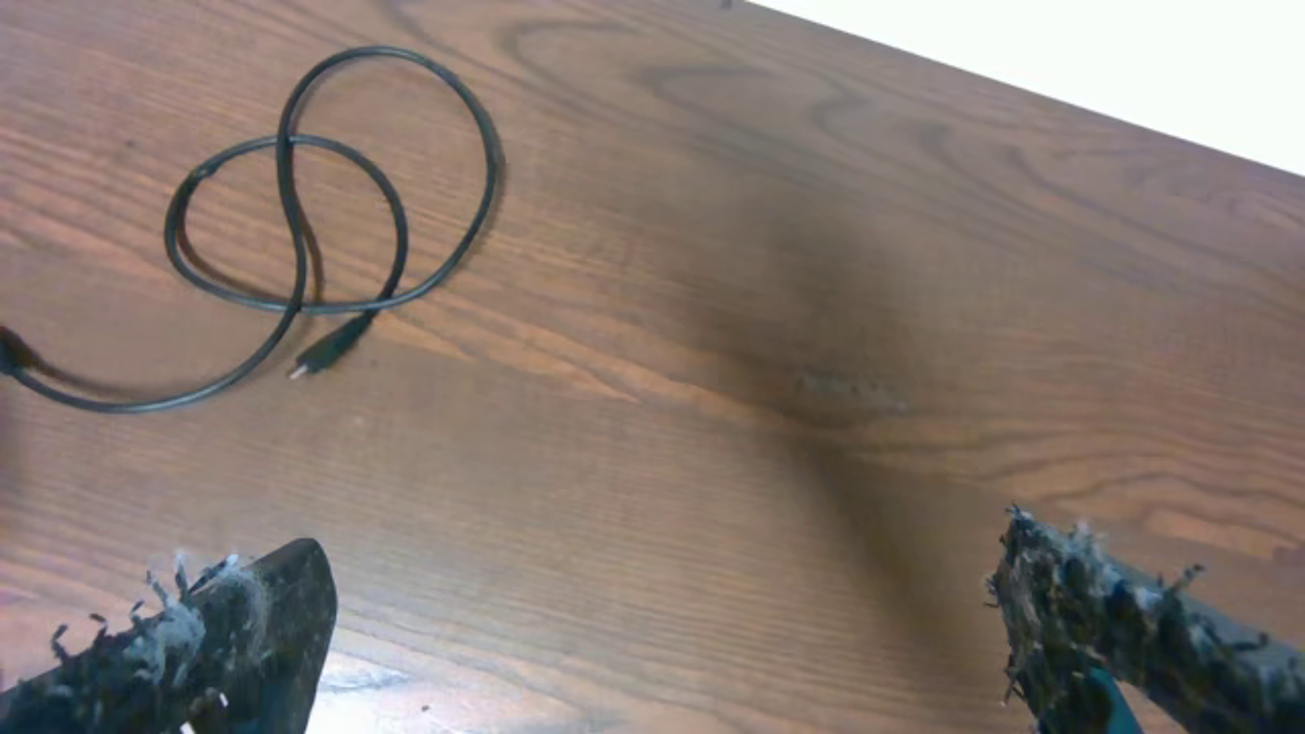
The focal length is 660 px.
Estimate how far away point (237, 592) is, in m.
0.075
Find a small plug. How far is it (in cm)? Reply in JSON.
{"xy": [337, 343], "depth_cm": 40.1}
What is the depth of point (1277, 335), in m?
0.533
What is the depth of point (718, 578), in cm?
40.3
